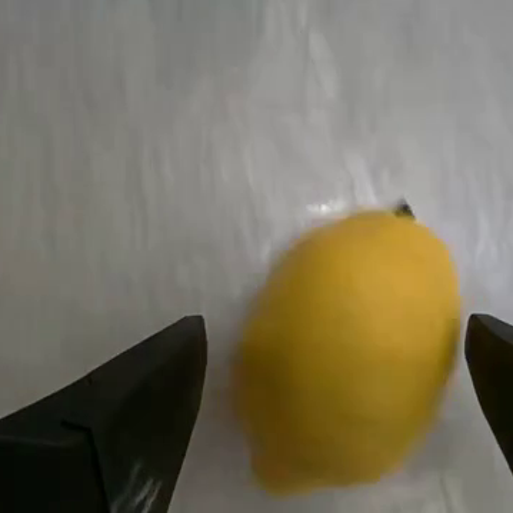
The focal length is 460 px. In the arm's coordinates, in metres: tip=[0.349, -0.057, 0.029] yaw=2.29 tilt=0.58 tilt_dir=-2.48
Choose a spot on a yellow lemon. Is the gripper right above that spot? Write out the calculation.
Yellow lemon: pixel (349, 342)
Going straight down, the gripper lands at: (334, 336)
Offset right in the image ≈ 0.004 m
Offset up in the image ≈ -0.001 m
Image right, in the arm's axes = (cos(yaw), sin(yaw)) = (cos(2.29), sin(2.29)) = (-0.659, 0.752)
Image up, in the arm's axes = (-sin(yaw), cos(yaw)) = (-0.752, -0.659)
Move = offset right * image right + offset up * image up = 0.004 * (-0.659, 0.752) + (-0.001) * (-0.752, -0.659) = (-0.002, 0.004) m
Goal = tip + move = (0.349, -0.057) + (-0.002, 0.004) = (0.347, -0.053) m
Distance to move = sqrt((-0.002)^2 + 0.004^2) = 0.004 m
Lined up (within 0.02 m)? 0.004 < 0.02, so yes
